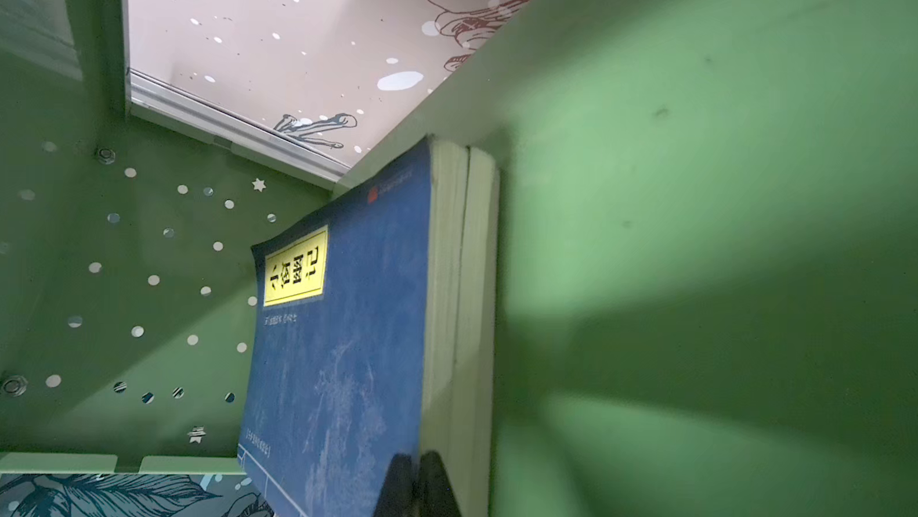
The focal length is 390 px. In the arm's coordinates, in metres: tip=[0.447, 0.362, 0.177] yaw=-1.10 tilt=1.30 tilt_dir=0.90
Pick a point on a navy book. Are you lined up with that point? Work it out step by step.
Navy book: pixel (336, 370)
Where the gripper would land if it went straight down: (508, 479)
Gap right in the picture ~ -0.047 m
Gap up in the picture ~ 0.036 m
Picture right, in the arm's axes = (cos(yaw), sin(yaw)) = (cos(-1.10), sin(-1.10)) = (0.454, -0.891)
Picture up, in the arm's axes = (-sin(yaw), cos(yaw)) = (0.891, 0.454)
Move = gap right * picture right + gap up * picture up = -0.047 * (0.454, -0.891) + 0.036 * (0.891, 0.454) = (0.011, 0.058) m
Goal = tip + move = (0.447, 0.362) + (0.011, 0.058) = (0.458, 0.420) m
Distance to move = sqrt(0.011**2 + 0.058**2) = 0.059 m
Lined up (within 0.02 m)? 0.059 >= 0.02, so no
